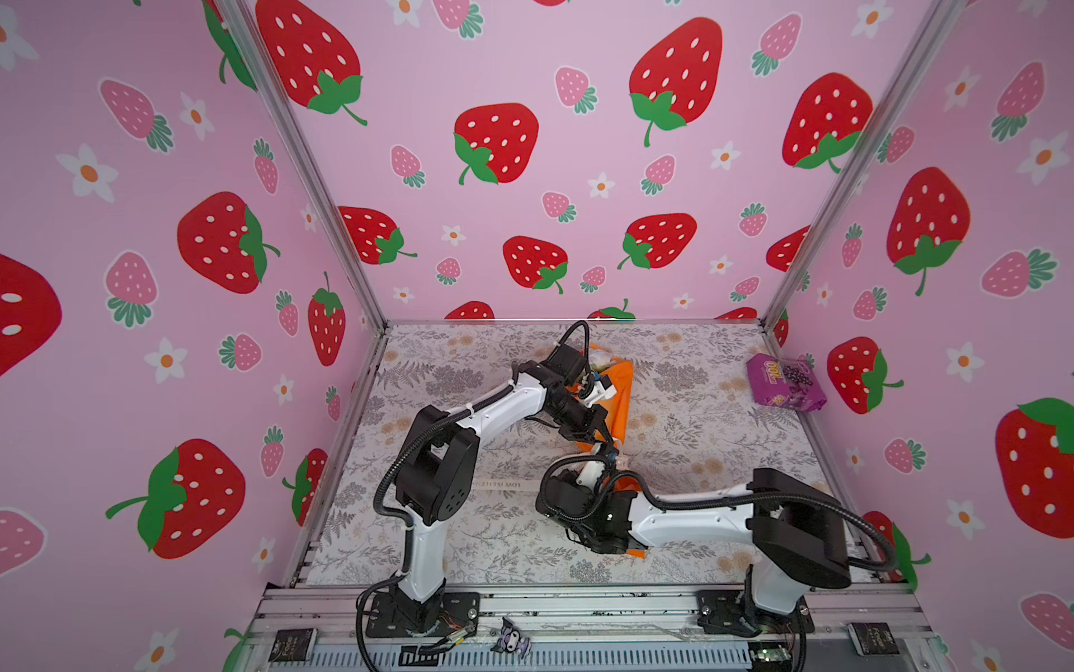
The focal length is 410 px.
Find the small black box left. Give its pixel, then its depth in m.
(289, 644), 0.706 m
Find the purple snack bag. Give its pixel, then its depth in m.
(784, 383), 1.021 m
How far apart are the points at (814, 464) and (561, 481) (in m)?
0.678
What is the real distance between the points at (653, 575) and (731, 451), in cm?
35.1
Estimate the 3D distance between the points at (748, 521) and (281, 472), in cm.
84.0
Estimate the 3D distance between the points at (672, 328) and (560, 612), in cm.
81.4
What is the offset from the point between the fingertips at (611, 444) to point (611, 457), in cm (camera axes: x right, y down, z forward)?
-1.5, 0.2, -10.4
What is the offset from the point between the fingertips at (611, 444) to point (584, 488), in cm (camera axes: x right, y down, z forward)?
-6.6, 5.6, -11.5
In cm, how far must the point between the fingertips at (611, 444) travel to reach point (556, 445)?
17.6
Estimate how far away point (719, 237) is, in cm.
107.2
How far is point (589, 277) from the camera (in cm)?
116.3
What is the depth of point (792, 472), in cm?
93.6
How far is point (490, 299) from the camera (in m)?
1.224
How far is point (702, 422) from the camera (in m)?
1.022
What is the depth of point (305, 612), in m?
0.769
